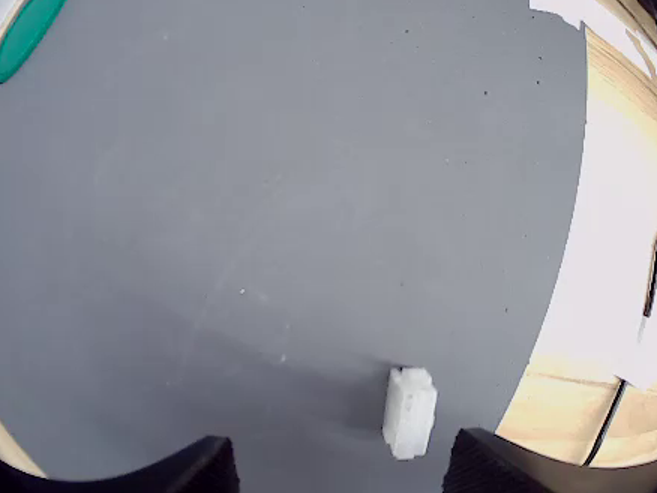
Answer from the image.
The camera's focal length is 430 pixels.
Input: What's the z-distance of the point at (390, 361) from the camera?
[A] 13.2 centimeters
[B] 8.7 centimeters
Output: A
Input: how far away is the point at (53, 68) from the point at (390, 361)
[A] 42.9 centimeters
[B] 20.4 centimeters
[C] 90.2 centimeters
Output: B
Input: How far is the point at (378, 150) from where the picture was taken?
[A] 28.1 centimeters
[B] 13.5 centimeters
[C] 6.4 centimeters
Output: B
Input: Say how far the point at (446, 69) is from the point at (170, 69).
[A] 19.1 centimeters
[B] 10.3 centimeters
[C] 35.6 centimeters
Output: B
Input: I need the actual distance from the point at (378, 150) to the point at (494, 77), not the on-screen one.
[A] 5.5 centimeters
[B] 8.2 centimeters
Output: A
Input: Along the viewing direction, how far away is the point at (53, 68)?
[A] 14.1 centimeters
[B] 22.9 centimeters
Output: A
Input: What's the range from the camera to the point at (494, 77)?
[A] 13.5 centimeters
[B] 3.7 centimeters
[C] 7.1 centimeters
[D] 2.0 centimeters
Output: A
